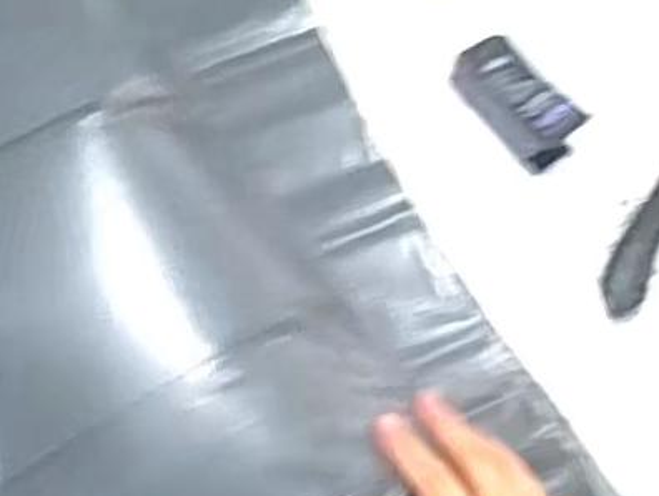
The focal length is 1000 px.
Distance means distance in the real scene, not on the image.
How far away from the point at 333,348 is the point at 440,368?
0.08m

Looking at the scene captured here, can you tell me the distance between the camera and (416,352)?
0.59 m

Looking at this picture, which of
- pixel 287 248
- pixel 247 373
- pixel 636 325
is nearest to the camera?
pixel 247 373

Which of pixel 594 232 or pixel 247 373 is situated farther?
pixel 594 232

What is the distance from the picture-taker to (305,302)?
0.58 m

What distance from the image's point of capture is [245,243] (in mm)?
583

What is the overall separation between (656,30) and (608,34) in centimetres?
3.7

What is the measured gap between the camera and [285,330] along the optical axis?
55.2 cm

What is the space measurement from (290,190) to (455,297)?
4.90 inches

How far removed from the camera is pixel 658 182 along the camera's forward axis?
0.70 metres

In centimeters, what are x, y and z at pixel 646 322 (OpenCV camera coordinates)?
(21.2, 4.9, 66.6)

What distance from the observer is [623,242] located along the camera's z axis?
2.229 ft

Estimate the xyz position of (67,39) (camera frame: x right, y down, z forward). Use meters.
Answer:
(-0.173, -0.138, 0.656)

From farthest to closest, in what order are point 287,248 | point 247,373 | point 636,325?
1. point 636,325
2. point 287,248
3. point 247,373

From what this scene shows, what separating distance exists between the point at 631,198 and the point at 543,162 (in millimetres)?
67

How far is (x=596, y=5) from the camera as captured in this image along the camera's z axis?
2.527 ft

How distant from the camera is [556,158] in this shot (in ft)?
2.33

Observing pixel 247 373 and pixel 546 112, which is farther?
pixel 546 112

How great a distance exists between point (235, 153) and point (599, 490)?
0.30 m

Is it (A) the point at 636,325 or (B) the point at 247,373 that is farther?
(A) the point at 636,325

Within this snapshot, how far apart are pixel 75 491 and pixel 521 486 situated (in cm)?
21.8

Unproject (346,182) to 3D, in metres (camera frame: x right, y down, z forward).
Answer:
(0.012, -0.044, 0.668)

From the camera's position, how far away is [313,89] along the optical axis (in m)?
0.70
